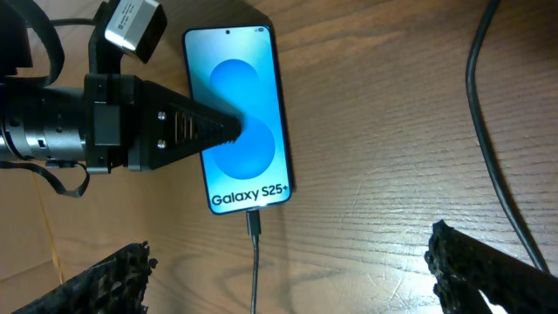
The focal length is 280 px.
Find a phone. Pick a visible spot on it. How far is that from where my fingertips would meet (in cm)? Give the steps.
Where the fingertips would meet: pixel (276, 259), depth ≈ 9.5 cm
Phone: pixel (231, 62), depth ≈ 24.2 cm
Forward = object depth - fingertip depth = 24.2 - 9.5 = 14.7 cm
Right of the fingertips ≈ -3.8 cm
Down from the fingertips ≈ -11.5 cm
Distance = √(forward² + right² + down²) = √(14.7² + (-3.8)² + (-11.5)²) = 19.0 cm
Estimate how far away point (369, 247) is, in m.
0.23
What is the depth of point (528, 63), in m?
0.16
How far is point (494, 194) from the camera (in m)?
0.18
